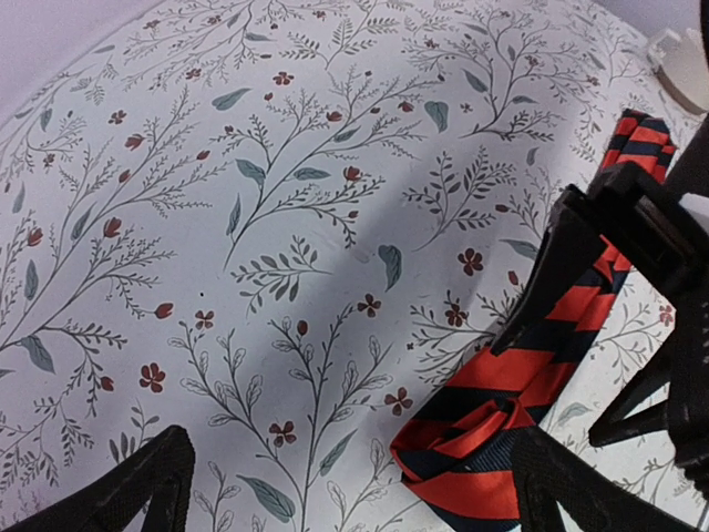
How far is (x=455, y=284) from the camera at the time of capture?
0.215 m

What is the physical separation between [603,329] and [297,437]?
0.200m

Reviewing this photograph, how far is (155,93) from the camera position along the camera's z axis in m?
0.266

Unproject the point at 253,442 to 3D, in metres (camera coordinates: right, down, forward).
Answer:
(-0.051, 0.094, 0.175)

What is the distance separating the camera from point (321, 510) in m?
0.163

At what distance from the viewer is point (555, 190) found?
0.813ft

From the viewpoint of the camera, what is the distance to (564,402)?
18.9 centimetres

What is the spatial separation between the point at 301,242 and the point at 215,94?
15.0cm

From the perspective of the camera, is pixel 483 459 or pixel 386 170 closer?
pixel 483 459

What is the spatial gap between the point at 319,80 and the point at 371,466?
0.270 meters

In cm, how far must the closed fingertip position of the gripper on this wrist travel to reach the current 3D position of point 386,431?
9.7

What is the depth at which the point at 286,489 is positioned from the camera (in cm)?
16.7

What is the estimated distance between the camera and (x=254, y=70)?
0.278 metres

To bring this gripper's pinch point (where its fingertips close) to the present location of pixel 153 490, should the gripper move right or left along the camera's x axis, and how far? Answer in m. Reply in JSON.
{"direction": "left", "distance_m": 0.048}

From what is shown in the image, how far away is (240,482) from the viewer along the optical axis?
6.55 inches

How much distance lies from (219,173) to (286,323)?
11.1cm

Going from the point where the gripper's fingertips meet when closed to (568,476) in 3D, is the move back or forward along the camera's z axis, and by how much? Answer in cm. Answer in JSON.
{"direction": "back", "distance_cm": 3.0}

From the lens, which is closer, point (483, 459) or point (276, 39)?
point (483, 459)

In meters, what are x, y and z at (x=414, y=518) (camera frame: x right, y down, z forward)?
(0.033, 0.134, 0.164)

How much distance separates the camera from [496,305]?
0.211 meters

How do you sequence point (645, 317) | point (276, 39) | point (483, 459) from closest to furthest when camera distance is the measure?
point (483, 459)
point (645, 317)
point (276, 39)

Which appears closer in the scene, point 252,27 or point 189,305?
point 189,305

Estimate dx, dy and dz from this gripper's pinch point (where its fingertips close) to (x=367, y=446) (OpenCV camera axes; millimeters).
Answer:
(8, 43, 84)

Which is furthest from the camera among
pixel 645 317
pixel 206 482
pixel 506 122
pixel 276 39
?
pixel 276 39

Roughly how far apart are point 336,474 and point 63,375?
17.3 cm

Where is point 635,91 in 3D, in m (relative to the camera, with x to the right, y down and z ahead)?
(0.324, -0.193, 0.317)

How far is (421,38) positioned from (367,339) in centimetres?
27.8
